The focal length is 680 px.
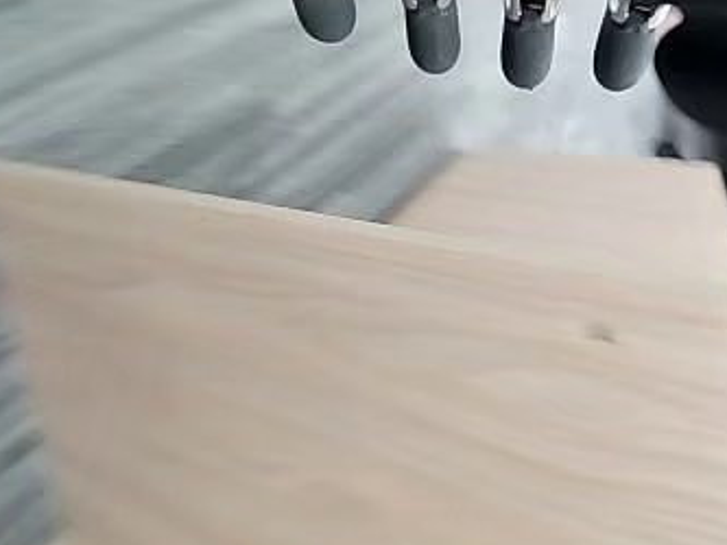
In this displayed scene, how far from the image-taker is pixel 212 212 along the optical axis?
1.415 feet

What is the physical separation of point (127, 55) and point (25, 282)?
10.59 inches

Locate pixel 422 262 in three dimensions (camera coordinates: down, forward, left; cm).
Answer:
(-0.5, 33.8, -3.0)

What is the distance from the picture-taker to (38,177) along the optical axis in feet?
1.81

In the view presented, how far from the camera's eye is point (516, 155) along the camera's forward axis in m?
1.09

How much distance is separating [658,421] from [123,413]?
1.439 ft

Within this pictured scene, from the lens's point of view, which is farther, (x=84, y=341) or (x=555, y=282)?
(x=84, y=341)

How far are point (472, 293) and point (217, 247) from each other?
7.18 inches

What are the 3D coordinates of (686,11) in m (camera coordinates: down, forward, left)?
(-0.023, 0.056, -0.029)

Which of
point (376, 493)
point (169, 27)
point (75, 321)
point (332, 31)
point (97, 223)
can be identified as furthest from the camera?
point (169, 27)

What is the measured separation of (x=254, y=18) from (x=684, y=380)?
2.421 ft

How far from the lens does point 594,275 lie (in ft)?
0.92

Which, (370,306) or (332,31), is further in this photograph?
(370,306)

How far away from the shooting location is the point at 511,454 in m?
0.34

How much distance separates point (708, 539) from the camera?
0.946ft

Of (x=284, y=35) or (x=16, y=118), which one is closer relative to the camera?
(x=16, y=118)

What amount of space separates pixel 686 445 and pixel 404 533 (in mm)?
197

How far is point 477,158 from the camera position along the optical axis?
1123mm

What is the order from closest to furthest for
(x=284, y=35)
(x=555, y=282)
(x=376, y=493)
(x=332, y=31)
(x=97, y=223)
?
1. (x=332, y=31)
2. (x=555, y=282)
3. (x=376, y=493)
4. (x=97, y=223)
5. (x=284, y=35)

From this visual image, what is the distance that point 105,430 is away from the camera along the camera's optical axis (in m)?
0.62

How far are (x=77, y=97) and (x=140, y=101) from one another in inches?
2.63

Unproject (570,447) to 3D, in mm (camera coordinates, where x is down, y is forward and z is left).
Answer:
(84, 319, -99)

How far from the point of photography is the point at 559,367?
307 millimetres
